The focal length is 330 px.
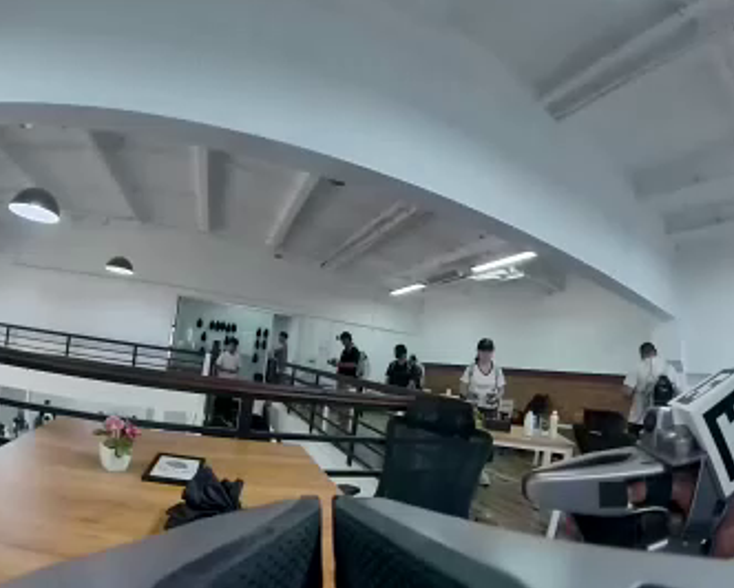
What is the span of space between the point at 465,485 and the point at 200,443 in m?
1.124

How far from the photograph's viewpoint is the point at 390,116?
1892mm

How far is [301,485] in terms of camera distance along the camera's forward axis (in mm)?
861

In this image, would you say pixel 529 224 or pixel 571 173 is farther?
pixel 571 173

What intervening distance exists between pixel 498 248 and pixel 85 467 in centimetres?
550.9

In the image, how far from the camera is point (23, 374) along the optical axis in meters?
3.859

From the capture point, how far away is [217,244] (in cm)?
582.3

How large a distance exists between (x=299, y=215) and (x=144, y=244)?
9.525 feet

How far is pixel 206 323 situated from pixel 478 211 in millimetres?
4923

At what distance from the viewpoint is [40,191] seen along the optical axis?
217.7cm

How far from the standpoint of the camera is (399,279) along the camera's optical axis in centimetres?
627.4

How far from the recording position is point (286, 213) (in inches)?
207.07

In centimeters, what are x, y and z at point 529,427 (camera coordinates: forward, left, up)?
(235.3, -127.5, -99.2)

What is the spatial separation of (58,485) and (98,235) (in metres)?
6.232

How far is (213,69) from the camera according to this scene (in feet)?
4.795

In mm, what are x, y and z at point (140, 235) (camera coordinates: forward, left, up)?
(5250, 4066, 1177)

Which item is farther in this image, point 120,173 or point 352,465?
point 120,173

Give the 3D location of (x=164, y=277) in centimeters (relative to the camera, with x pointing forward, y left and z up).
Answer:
(531.3, 358.2, 37.3)

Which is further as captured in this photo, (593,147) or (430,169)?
(593,147)

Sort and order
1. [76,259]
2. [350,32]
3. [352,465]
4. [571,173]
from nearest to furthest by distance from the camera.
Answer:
[350,32]
[571,173]
[352,465]
[76,259]

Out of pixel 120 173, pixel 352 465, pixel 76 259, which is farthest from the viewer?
pixel 76 259

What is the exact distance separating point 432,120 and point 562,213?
127.9 cm

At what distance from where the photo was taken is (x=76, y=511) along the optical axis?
0.413m
